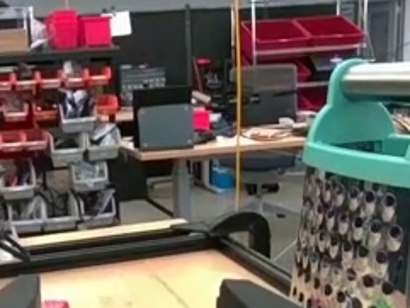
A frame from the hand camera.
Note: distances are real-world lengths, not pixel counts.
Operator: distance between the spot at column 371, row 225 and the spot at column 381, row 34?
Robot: Roughly 565 cm.
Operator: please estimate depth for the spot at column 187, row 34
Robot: About 513 cm.
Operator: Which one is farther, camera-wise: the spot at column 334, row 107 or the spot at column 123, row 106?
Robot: The spot at column 123, row 106, by depth.
